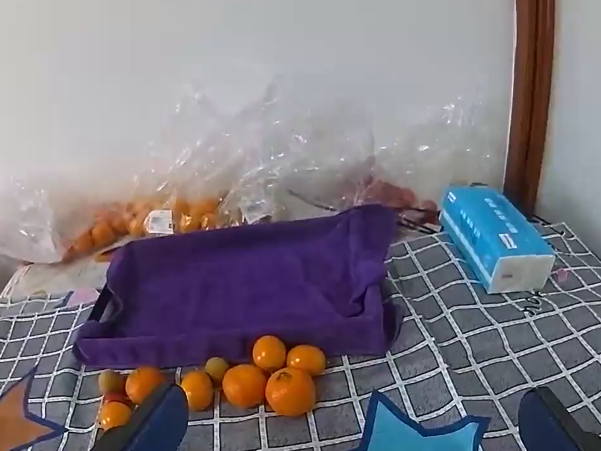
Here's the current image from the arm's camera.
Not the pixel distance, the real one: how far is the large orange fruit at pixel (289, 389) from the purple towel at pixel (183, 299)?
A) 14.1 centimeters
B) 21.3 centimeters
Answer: B)
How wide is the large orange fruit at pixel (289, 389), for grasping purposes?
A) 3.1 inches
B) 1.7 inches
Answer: B)
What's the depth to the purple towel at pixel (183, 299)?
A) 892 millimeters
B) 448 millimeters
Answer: B)
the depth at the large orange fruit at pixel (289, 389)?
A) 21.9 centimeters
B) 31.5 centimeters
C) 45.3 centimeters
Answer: B)
